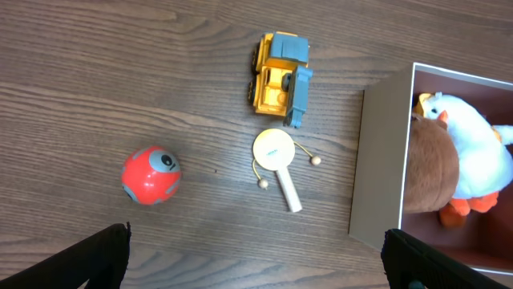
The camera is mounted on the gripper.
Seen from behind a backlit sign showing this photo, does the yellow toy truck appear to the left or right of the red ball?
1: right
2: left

2

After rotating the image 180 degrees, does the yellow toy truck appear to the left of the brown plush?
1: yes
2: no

2

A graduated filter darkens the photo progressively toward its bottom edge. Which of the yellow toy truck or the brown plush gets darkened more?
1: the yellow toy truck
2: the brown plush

2

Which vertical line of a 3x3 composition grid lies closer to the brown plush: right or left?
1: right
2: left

1

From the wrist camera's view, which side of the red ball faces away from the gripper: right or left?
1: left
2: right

1

